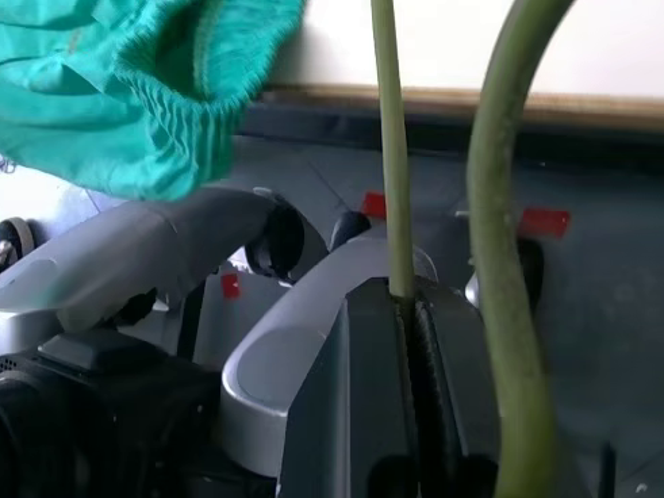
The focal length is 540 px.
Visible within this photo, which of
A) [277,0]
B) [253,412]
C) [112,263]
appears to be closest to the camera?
[277,0]

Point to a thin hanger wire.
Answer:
(386,107)

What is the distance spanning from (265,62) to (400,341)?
5.39 inches

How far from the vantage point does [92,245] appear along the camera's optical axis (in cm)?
41.4

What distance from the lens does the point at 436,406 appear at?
66mm

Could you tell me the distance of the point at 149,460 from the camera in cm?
25.0

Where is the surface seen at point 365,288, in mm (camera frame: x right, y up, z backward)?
(5, -6, -83)

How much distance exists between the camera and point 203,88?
7.50 inches

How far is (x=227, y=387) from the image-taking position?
27.2 cm

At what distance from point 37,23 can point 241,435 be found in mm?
206

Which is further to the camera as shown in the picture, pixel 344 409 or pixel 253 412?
pixel 253 412

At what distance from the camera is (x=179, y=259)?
1.564 ft

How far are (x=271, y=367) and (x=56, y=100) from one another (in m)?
0.160

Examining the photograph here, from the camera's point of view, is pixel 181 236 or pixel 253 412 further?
pixel 181 236

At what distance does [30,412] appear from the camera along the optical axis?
227 mm

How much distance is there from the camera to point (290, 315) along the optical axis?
312mm

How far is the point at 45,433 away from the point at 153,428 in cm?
4.5

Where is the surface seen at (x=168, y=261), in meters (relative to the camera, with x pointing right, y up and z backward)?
(-0.140, -0.011, -0.463)
